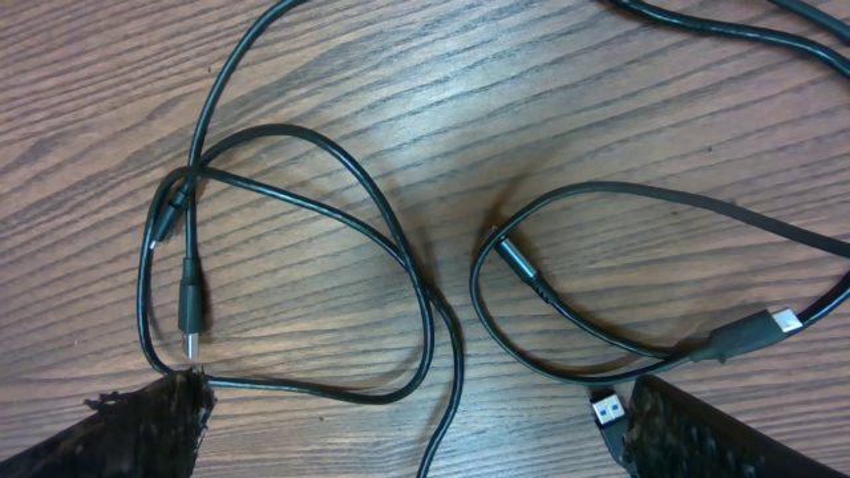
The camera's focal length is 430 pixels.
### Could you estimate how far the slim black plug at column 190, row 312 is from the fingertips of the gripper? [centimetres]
16.2

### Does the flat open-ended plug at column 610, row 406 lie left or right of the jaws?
right

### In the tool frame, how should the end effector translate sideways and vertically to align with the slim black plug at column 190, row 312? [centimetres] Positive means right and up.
-11.4, -5.0

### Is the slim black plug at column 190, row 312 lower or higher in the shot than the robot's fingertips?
higher

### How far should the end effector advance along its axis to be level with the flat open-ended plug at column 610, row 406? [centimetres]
7.5

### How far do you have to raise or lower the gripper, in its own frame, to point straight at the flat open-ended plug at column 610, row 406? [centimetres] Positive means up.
-8.1

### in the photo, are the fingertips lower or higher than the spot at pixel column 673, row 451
higher

